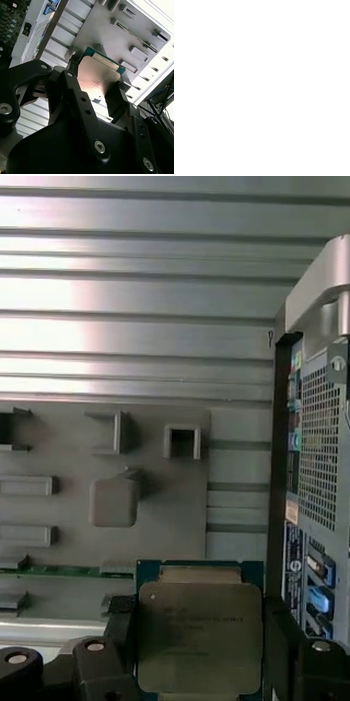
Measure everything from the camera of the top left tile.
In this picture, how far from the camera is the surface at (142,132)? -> 8.7cm
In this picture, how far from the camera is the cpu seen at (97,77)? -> 14.6cm
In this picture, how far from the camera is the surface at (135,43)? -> 39.0cm
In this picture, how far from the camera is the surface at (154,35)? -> 37.9cm
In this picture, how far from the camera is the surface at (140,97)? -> 49.5cm
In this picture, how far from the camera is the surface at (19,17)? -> 33.5cm
